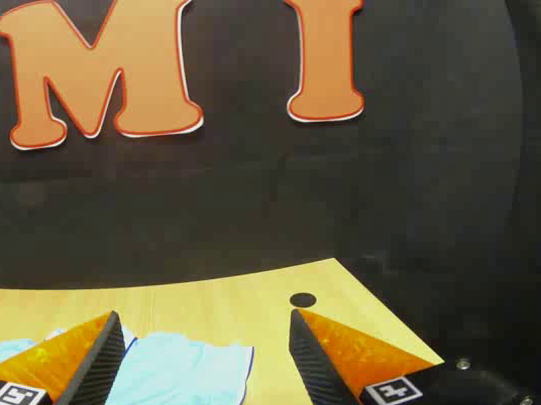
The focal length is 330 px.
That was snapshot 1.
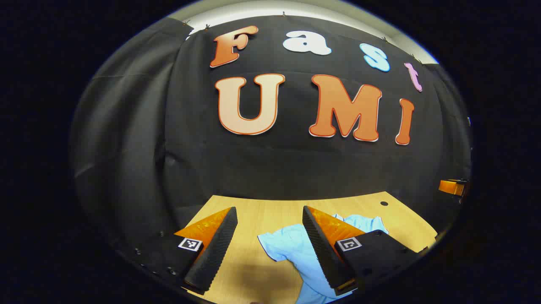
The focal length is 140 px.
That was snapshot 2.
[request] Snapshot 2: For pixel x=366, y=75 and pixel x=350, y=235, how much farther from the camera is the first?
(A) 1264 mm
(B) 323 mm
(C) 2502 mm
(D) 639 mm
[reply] B
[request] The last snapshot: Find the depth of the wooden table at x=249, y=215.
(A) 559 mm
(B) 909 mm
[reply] A
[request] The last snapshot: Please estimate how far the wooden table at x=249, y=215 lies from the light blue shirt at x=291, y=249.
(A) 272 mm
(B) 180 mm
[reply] A
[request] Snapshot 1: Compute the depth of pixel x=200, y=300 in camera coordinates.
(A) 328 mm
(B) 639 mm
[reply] B
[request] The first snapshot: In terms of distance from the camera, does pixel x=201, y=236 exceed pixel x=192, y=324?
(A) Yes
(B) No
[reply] A
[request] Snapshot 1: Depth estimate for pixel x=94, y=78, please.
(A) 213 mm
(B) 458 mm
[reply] B
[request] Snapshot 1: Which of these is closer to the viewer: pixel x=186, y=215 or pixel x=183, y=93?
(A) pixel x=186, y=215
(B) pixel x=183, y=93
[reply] B
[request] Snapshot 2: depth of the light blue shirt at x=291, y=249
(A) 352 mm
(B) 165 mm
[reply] A
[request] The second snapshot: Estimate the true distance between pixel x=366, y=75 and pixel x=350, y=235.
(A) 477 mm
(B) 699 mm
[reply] B
